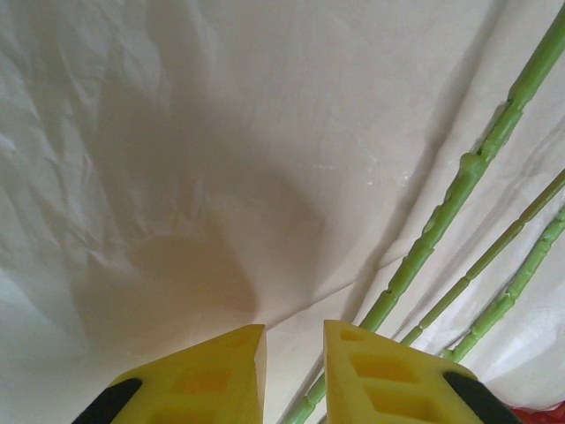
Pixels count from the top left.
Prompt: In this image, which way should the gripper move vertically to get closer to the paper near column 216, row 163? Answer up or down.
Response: Up

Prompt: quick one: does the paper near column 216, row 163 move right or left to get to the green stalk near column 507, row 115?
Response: Right

